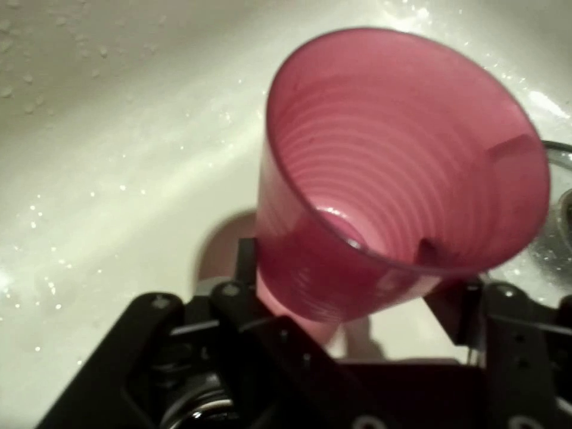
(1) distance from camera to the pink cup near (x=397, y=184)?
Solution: Roughly 16.0 cm
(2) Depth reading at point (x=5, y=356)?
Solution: Roughly 16.1 cm
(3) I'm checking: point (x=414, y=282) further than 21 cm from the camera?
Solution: No
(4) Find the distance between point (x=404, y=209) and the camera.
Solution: Roughly 16.3 cm
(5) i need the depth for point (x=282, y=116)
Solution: Roughly 13.1 cm
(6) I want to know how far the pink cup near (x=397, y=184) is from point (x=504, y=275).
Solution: Roughly 11.8 cm
